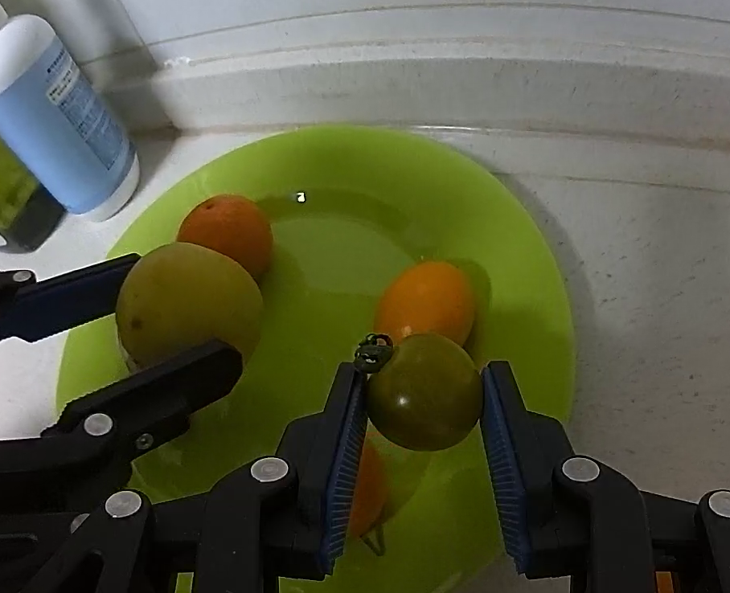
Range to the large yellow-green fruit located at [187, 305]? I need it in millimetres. 137 mm.
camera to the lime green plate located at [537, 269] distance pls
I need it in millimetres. 164 mm.
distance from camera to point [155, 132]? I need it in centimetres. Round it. 31 cm.
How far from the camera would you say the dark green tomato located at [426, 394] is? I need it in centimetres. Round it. 11 cm.
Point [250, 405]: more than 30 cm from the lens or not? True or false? False.
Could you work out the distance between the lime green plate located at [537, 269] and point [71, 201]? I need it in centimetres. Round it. 26 cm.
